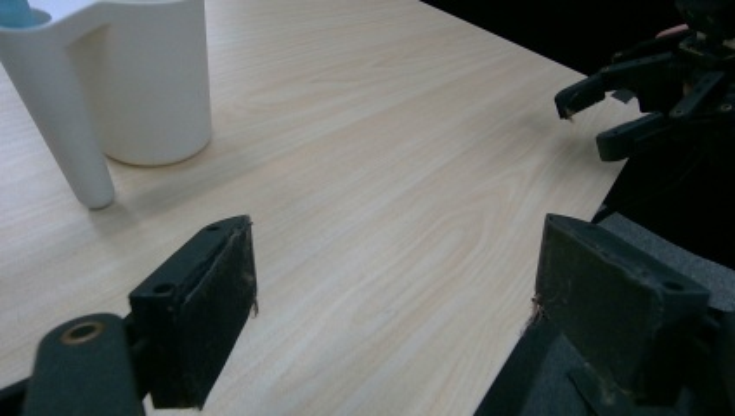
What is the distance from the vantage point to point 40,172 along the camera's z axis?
0.693 ft

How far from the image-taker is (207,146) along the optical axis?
0.840 feet

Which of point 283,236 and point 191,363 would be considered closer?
point 191,363

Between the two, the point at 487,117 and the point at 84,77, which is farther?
the point at 487,117

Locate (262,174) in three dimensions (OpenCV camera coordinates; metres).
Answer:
(-0.069, -0.022, 0.247)

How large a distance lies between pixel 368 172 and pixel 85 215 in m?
0.170

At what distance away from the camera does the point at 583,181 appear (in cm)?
32.5

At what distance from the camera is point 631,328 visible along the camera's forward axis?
0.219 ft

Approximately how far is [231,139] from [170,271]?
214 millimetres

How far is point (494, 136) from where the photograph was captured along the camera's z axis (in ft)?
1.144

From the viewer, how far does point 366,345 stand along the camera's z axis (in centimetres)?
17.7

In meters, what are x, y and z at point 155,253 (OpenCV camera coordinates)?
(-0.108, 0.023, 0.189)

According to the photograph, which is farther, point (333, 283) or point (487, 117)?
point (487, 117)

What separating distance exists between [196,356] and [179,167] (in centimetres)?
19.6

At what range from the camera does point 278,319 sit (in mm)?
178

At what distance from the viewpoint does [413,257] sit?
22.3 centimetres

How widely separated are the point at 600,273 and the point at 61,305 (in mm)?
202

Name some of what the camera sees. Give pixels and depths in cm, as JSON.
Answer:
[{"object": "cup", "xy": [156, 78], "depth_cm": 19.4}]
